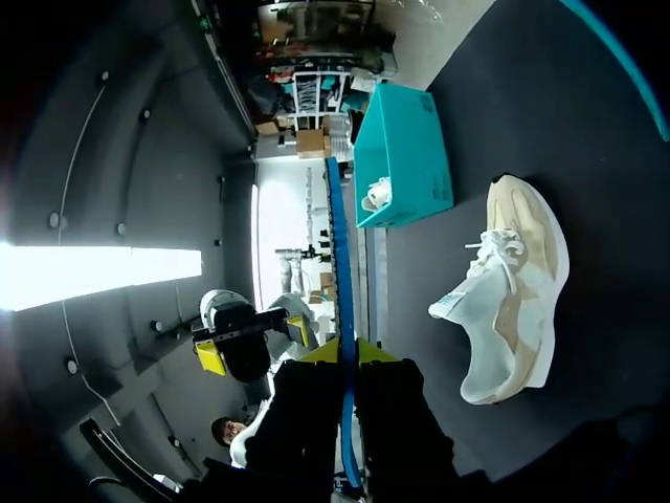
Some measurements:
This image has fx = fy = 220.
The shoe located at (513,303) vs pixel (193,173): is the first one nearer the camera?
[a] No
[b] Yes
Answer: b
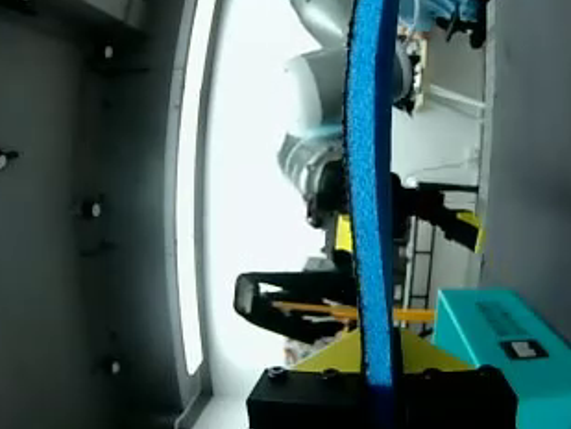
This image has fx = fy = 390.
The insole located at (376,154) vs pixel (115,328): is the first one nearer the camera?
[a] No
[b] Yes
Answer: b
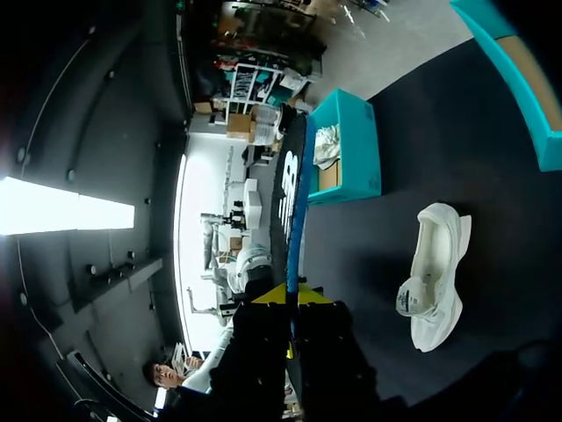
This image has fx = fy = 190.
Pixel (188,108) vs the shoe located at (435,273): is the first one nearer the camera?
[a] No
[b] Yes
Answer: a
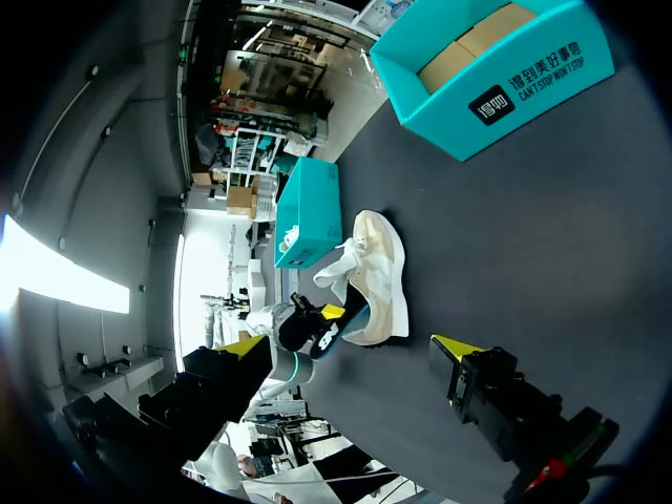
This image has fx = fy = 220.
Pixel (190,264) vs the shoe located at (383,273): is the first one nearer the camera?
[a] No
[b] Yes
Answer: a
